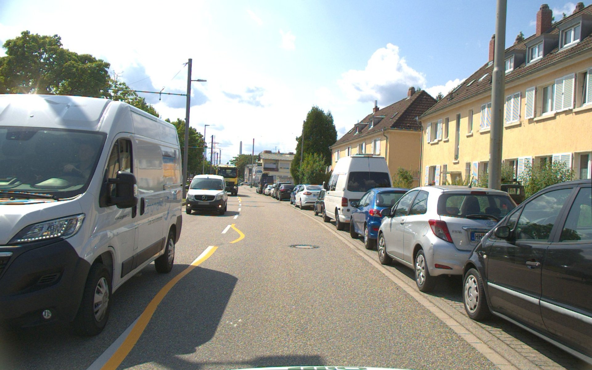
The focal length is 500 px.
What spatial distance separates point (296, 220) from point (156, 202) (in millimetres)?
13217

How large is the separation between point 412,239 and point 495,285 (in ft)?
8.25

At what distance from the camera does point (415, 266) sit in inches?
313

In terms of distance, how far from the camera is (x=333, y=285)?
294 inches

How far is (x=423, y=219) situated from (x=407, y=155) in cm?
3768

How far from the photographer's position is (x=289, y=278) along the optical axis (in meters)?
7.83

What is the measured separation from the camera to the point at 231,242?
1274 centimetres

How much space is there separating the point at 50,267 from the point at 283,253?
6.55 m

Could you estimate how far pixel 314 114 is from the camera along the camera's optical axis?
7989cm

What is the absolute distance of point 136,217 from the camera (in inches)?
238

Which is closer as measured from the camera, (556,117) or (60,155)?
(60,155)

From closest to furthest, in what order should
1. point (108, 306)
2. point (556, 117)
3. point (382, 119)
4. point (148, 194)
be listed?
point (108, 306) < point (148, 194) < point (556, 117) < point (382, 119)

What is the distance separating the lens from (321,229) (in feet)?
55.3

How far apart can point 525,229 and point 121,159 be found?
4931mm

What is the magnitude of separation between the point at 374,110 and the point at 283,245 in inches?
2045

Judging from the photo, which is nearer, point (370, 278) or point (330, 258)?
point (370, 278)

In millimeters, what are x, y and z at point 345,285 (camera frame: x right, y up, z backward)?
(678, -1484, -7485)

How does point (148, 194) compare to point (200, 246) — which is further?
point (200, 246)

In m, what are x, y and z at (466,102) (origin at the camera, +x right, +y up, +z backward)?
(9.57, 4.38, -28.67)

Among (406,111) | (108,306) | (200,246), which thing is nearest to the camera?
(108,306)

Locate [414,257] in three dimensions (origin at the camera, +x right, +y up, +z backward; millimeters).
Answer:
(1756, -1109, -7660)

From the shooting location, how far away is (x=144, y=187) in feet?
18.6

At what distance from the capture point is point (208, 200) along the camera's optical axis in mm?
22808
